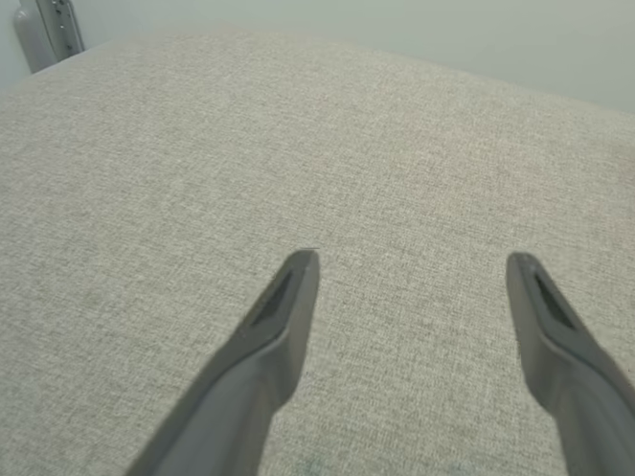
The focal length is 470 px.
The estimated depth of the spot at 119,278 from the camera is 21 cm.
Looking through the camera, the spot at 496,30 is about 60 cm away.
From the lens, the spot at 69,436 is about 17 cm away.
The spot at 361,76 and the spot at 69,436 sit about 30 cm from each other.
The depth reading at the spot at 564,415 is 7 cm.
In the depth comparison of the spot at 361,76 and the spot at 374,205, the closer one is the spot at 374,205.
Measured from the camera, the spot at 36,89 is 34 cm away.
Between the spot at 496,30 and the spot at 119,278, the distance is 59 cm.
